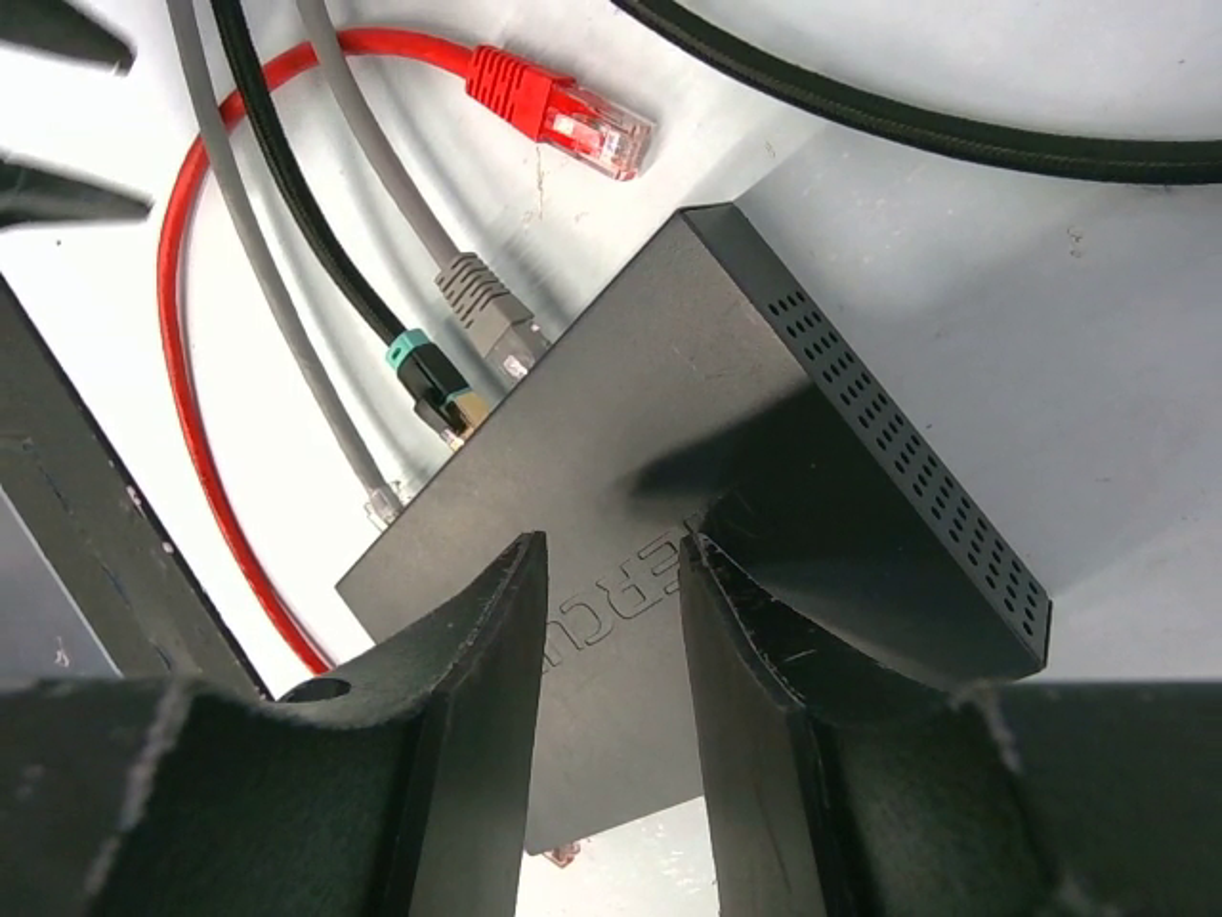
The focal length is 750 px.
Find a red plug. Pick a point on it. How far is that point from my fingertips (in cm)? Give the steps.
Where the fingertips would meet: pixel (613, 549), depth ≈ 14.9 cm
Red plug: pixel (545, 104), depth ≈ 15.5 cm
Ahead = object depth − fingertip depth = 15.5 − 14.9 = 0.6 cm
Right of the fingertips ≈ -1.4 cm
Down from the fingertips ≈ -9.2 cm
Straight-line distance = √(ahead² + right² + down²) = √(0.6² + (-1.4)² + (-9.2)²) = 9.3 cm
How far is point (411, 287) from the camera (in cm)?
20.4
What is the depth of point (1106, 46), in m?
0.112
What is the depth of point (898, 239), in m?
0.137
